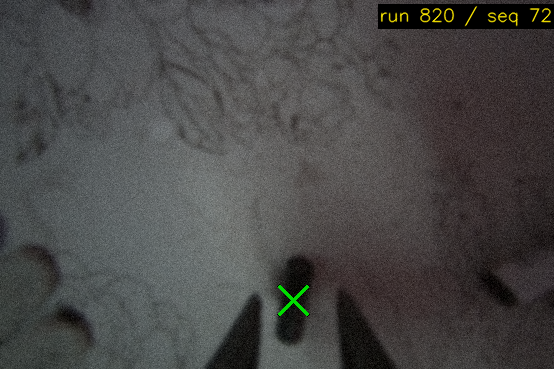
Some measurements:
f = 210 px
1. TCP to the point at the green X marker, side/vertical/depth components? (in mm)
Shift 3 mm to the left, 1 mm up and 3 mm forward.
